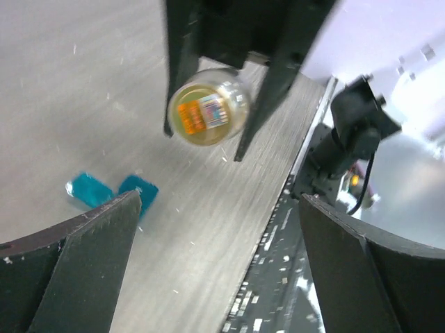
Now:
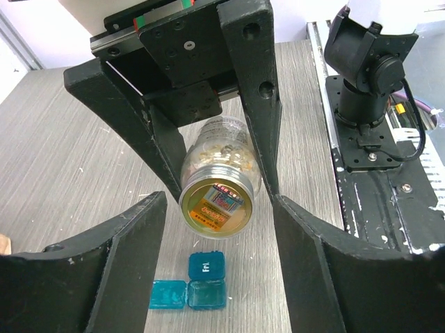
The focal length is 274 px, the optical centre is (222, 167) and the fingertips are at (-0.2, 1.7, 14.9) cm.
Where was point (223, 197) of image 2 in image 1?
[214, 109]
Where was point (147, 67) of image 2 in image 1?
out of view
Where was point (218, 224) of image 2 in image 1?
[193, 129]
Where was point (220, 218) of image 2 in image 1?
[198, 125]
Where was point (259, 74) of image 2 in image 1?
[297, 43]
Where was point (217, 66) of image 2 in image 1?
[269, 22]
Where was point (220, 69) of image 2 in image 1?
[269, 26]
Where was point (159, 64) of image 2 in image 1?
out of view
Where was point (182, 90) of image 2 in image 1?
[230, 22]
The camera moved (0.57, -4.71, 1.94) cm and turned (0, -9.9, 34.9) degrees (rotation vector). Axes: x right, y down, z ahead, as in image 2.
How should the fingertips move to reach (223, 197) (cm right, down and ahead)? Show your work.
Same point in image 1: (214, 109)
Lens distortion: small
Corrected for the turn = (214, 109) rotated by (0, 9.9, -34.9) degrees = (227, 110)
Disparity in y = 110 - 197 = -87 px
Pixels from centre = 110 - 167 = -57 px
Depth = (focal length · move down - pixels from centre · move ahead) / disparity = (274 · (-4.71) - (-57) · 1.94) / (-87) = (-1290.54 - (-110.58)) / (-87) = -1179.96 / (-87) = 13.6 cm
Right of the camera = (x - centre x) · depth / focal length = (223 - 222) · 13.6 / 274 = 0.0 cm
Down from the camera = (y - centre y) · depth / focal length = (197 - 167) · 13.6 / 274 = 1.5 cm
Offset = (right, down, depth) - fingertips = (0.0, 1.5, 13.6) - (-0.2, 1.7, 14.9) = (0.2, -0.2, -1.3) cm
Between the fingers? maybe
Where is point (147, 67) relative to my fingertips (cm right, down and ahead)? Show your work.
Same point in image 1: out of view, so can't triangulate
Depth ≈ 15.5 cm
Right of the camera = (x - centre x) · depth / focal length = (147 - 222) · 15.5 / 274 = -4.2 cm
Down from the camera = (y - centre y) · depth / focal length = (67 - 167) · 15.5 / 274 = -5.7 cm
Offset = (right, down, depth) - fingertips = (-4.2, -5.7, 15.5) - (-0.2, 1.7, 14.9) = (-4.0, -7.4, 0.6) cm
Between the fingers? no
